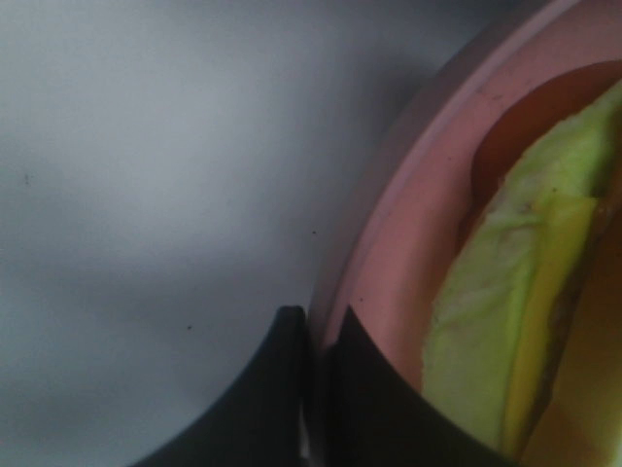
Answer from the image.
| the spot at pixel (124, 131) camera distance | 17.8 centimeters |
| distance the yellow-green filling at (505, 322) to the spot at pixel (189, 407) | 16.5 centimeters |
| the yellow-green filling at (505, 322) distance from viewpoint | 10.6 centimeters |
